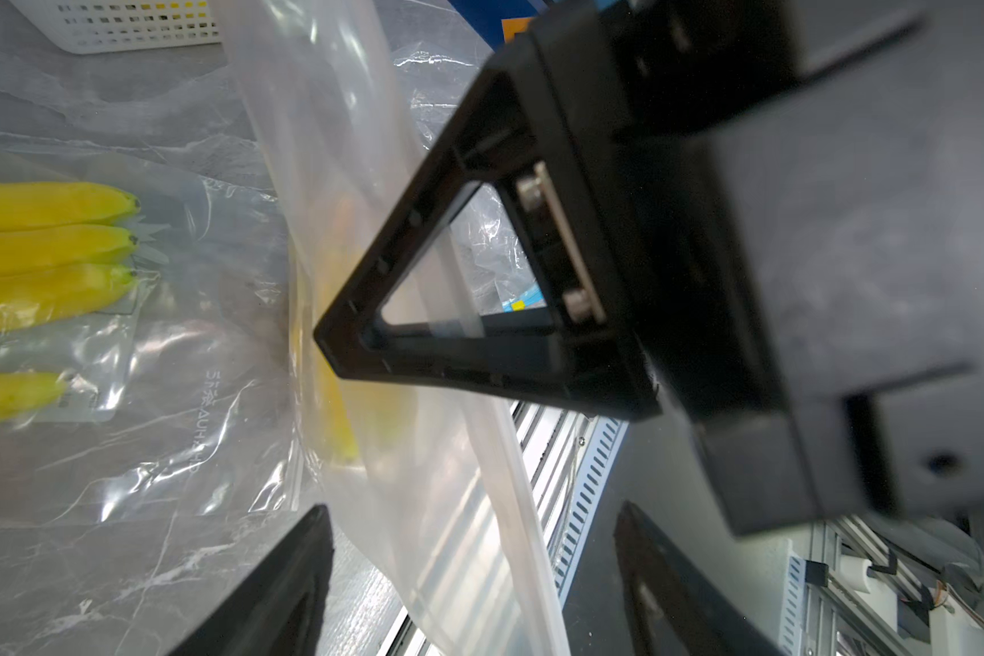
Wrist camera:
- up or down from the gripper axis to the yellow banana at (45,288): down
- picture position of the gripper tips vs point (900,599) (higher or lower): higher
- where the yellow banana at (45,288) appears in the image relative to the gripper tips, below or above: above
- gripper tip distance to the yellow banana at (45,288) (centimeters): 34.9
